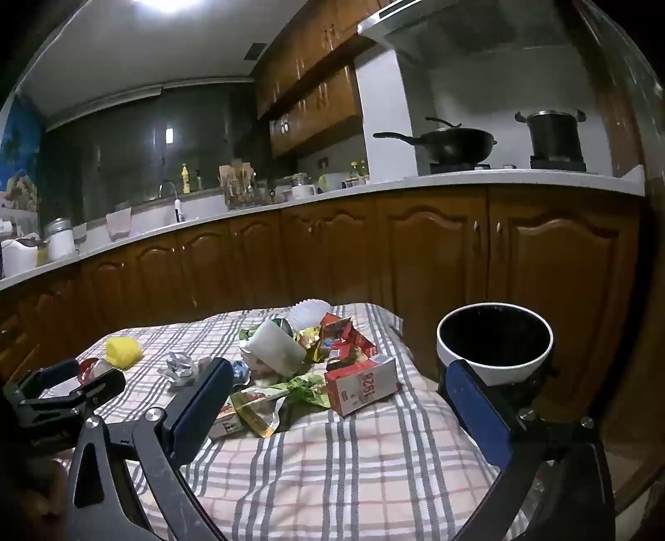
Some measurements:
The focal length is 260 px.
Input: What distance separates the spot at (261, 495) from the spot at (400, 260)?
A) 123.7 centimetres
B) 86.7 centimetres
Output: B
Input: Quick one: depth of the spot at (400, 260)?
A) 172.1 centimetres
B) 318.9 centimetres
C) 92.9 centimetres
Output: C
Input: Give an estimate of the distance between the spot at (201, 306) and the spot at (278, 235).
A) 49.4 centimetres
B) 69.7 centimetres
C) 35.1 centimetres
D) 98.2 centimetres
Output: B
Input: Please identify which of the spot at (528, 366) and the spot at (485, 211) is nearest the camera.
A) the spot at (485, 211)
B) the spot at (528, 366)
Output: B
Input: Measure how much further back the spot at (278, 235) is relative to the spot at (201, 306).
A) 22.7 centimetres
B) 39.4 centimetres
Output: A
